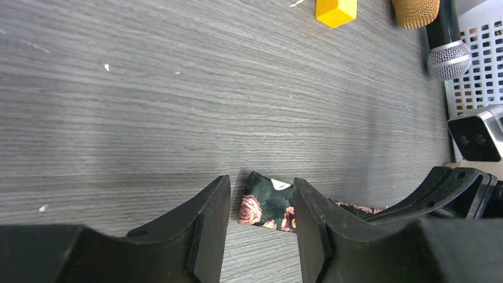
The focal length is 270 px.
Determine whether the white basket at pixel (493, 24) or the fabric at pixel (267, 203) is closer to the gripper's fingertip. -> The fabric
